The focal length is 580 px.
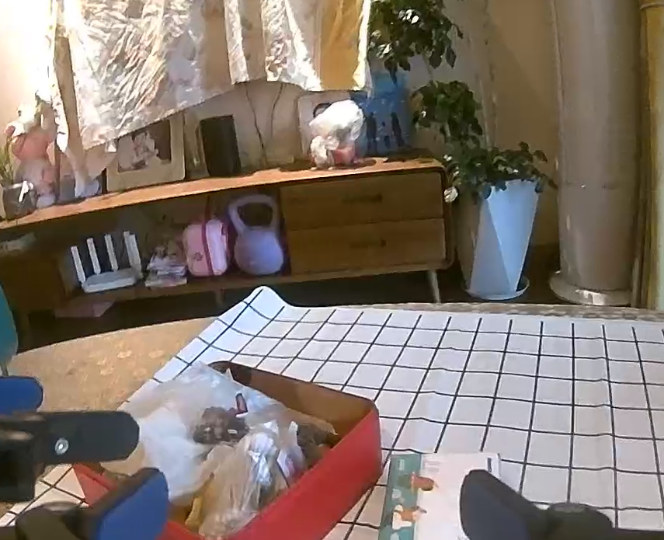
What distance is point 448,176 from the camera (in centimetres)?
176.2

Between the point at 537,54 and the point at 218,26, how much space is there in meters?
1.072

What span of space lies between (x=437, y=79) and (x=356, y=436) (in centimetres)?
169.5

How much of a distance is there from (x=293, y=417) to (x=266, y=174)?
1.549 m

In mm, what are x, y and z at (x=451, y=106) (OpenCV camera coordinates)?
(391, -545, 1829)

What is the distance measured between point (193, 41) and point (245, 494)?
1.833 metres

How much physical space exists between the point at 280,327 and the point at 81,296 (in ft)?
5.116

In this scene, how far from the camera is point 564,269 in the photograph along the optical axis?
6.198ft

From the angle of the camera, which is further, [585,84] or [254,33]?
[254,33]

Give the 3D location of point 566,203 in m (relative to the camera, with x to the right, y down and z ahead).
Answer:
(0.763, -0.230, 1.779)

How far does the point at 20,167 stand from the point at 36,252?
15.11 inches

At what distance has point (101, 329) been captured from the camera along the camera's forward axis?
2048mm

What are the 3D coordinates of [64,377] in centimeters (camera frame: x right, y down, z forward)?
(-34.6, 13.1, 68.0)

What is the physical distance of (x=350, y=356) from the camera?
0.641 meters

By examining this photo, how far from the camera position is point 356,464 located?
40.7 cm

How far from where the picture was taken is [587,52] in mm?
1532

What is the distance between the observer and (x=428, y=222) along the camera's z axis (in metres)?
1.804

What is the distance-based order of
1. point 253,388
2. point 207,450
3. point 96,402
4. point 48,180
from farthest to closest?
point 48,180, point 96,402, point 253,388, point 207,450

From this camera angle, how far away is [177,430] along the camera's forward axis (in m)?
0.399

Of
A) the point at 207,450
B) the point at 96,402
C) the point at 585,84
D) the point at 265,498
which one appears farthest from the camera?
the point at 585,84

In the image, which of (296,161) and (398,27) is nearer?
(398,27)

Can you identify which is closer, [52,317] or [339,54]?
[339,54]

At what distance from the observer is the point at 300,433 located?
40.3cm
